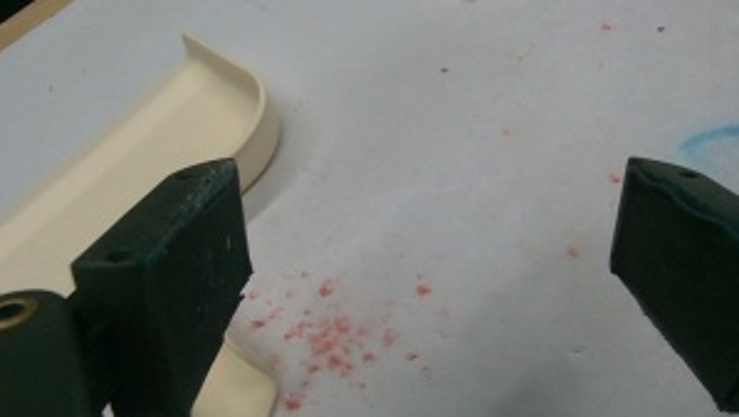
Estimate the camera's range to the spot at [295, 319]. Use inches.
The camera is 6.8 in from the spot at [295, 319].

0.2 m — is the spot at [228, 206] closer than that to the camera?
yes

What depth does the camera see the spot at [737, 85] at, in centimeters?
Approximately 16.8 cm.

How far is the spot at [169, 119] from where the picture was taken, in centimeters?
Roughly 25.5 cm from the viewpoint.

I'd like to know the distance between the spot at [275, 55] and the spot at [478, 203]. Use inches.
Just about 5.4 in.

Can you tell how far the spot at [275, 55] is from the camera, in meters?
About 0.260 m from the camera.

